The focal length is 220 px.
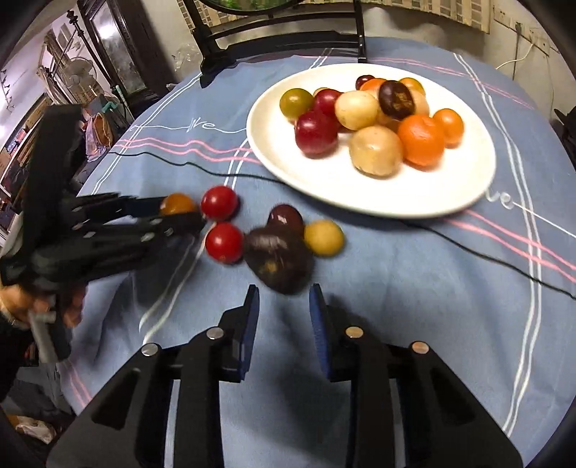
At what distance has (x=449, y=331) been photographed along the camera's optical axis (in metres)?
0.10

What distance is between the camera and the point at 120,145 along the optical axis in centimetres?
33.6

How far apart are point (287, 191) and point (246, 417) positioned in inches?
7.03

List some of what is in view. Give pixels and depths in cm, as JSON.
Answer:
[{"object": "white plate", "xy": [360, 205], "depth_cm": 12.8}, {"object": "smaller dark fruit", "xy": [286, 215], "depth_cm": 15.1}, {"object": "large dark purple fruit", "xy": [279, 262], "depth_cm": 12.9}]

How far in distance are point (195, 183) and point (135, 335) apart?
6.57 inches

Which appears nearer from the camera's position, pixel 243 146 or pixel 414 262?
pixel 414 262

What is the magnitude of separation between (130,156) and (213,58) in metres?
0.31

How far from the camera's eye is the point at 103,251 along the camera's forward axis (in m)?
0.09

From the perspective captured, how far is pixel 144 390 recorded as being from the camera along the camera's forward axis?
0.146ft

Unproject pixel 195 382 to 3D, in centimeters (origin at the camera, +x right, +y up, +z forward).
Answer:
(-2.7, -4.4, 5.2)

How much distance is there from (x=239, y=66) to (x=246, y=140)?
32.1 centimetres

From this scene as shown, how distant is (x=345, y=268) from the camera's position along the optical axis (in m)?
0.15

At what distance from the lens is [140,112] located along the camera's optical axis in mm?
1299

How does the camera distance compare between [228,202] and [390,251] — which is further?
[228,202]

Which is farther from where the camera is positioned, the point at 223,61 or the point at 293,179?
the point at 223,61

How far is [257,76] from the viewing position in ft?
1.06

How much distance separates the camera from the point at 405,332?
116 mm

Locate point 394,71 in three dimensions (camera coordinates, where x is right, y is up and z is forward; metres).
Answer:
(0.148, 0.222, 0.212)
